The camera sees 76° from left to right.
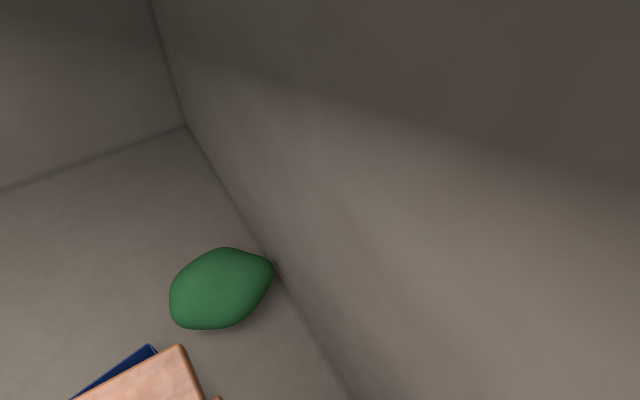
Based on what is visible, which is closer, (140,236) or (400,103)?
(400,103)

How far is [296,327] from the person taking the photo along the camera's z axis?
210.1cm

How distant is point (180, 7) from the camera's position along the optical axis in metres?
1.70

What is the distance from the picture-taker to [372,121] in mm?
776

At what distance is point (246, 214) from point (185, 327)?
2.305 ft

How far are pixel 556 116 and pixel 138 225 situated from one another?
7.847ft

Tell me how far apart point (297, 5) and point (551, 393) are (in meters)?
0.84

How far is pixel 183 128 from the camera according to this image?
291.0 centimetres

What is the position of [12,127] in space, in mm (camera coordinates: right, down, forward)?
(-1720, -406, 2303)

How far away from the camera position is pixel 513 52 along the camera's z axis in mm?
460

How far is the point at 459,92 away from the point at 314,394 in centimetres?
173.4

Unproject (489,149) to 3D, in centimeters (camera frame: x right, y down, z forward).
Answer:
(22.7, -6.8, 55.1)

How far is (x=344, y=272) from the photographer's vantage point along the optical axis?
4.208 ft

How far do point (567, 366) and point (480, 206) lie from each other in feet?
0.85

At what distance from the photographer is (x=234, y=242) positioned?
2.38m

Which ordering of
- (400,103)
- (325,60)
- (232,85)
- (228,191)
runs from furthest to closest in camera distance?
(228,191) → (232,85) → (325,60) → (400,103)

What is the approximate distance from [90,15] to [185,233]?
1.24 meters

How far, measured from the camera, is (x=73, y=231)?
7.819 feet

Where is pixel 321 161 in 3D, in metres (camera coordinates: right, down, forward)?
(0.004, -0.100, 1.073)

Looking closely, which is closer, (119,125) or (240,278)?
(240,278)

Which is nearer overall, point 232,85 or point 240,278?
point 232,85

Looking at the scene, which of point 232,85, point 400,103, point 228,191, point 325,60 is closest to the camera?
point 400,103

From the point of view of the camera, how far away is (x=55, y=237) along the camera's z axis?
2.36 metres
